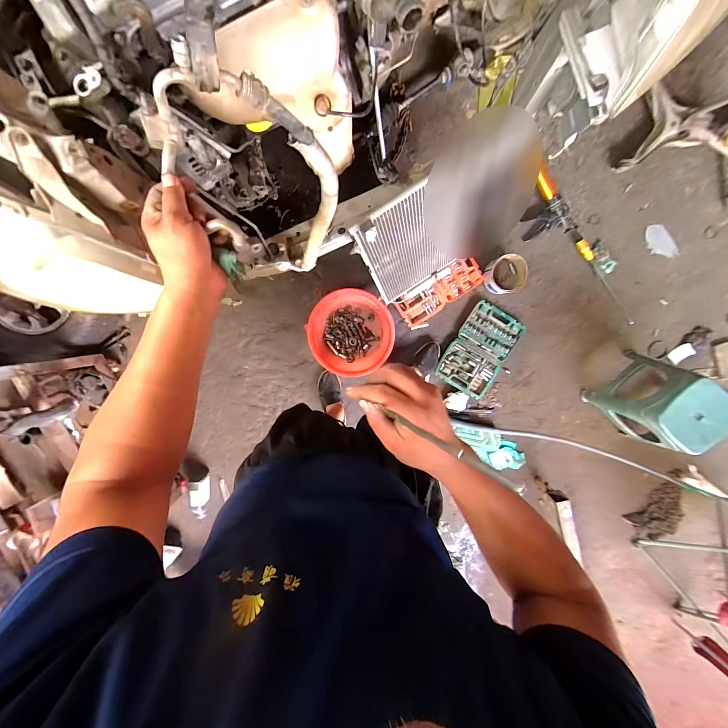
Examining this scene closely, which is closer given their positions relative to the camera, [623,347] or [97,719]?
[97,719]

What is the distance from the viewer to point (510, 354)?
56.72 inches

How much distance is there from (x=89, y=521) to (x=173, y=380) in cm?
15.3

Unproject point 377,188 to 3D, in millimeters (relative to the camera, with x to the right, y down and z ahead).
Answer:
(39, -492, 880)

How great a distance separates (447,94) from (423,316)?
2.905 feet

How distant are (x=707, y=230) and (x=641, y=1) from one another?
1.32 metres

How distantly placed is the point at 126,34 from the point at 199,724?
799mm

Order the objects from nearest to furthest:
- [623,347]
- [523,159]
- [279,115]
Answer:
[279,115] → [523,159] → [623,347]

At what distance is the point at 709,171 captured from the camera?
4.004ft

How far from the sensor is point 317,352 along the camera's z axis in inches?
54.41

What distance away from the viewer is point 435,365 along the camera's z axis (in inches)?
56.71

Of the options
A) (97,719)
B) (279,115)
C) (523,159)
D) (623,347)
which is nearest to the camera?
(97,719)

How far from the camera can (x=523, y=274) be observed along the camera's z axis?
1.31m

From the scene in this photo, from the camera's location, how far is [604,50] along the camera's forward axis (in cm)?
49.4

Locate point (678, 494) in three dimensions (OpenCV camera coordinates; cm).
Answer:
(145.2, 60.5, 144.7)

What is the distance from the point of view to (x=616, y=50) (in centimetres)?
48.8

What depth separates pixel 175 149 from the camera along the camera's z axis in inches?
14.93

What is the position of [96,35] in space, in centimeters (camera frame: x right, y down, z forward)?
(-38.6, -47.5, 45.3)

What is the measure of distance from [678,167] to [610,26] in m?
1.21

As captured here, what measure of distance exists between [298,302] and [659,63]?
1220 millimetres

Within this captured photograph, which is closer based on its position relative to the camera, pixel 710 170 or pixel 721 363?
pixel 710 170

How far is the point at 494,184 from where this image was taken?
129.0 centimetres

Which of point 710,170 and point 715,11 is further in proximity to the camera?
point 710,170
